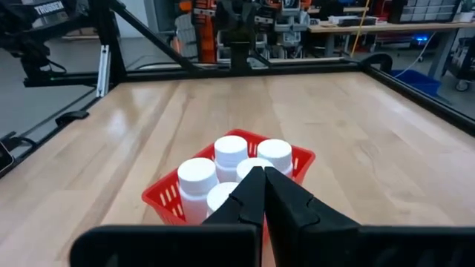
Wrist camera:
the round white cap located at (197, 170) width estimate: 0.034m.
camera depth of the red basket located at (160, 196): 0.236m.
